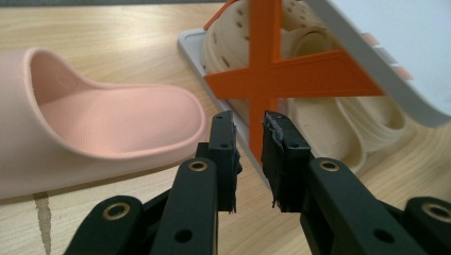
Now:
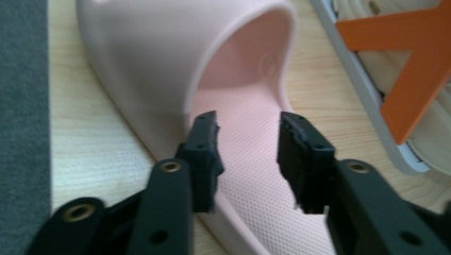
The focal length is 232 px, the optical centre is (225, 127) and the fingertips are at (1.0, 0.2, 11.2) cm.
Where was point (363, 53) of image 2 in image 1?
[229, 99]
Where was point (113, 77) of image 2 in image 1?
out of view
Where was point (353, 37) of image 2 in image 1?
[218, 88]
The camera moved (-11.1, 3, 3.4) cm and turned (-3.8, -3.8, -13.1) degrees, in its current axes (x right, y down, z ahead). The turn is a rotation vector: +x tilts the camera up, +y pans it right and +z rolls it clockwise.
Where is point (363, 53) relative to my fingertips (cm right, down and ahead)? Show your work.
Match in image 1: (229, 99)
Lens distortion: small
Corrected for the turn = (229, 99) rotated by (3.8, 3.8, 13.1) degrees = (253, 87)
Disparity in x = 253 − 363 = -110 px
Pixels from centre = 253 − 225 = 28 px
Depth = (focal length × move right − pixels from centre × move ahead) ÷ disparity = (232 × (-11.1) − 28 × 3.4) ÷ (-110) = (-2575.2 − 95.2) ÷ (-110) = -2670.4 ÷ (-110) = 24.3 cm
Right of the camera = (x − centre x) × depth ÷ focal length = (363 − 225) × 24.3 ÷ 232 = 14.5 cm
Down from the camera = (y − centre y) × depth ÷ focal length = (53 − 127) × 24.3 ÷ 232 = -7.8 cm
Offset = (right, down, depth) − fingertips = (14.5, -7.8, 24.3) − (1.0, 0.2, 11.2) = (13.5, -8.0, 13.1) cm
Between the fingers? no
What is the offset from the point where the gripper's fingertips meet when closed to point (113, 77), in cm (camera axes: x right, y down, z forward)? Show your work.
Match in image 1: out of view, so can't triangulate
Depth ≈ 13.0 cm
Right of the camera ≈ -6.4 cm
Down from the camera ≈ -2.9 cm
Offset = (right, down, depth) − fingertips = (-6.4, -2.9, 13.0) − (1.0, 0.2, 11.2) = (-7.4, -3.1, 1.8) cm
Between the fingers? no
